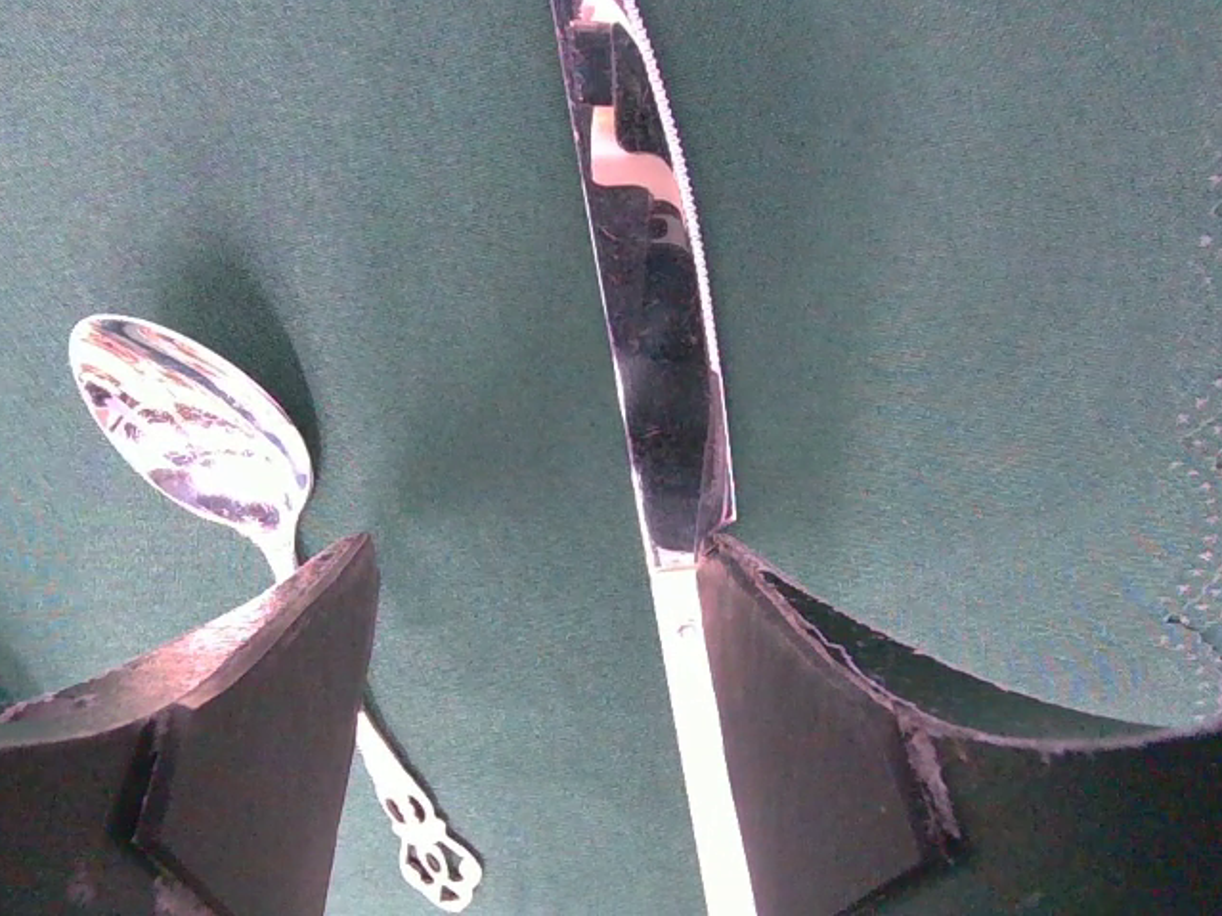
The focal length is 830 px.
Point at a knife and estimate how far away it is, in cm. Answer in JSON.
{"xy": [630, 155], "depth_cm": 13.0}
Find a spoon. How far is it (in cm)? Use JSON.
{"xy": [192, 419], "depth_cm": 14.3}
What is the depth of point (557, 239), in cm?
13.8
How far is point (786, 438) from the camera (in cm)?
14.7
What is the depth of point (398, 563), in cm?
16.9
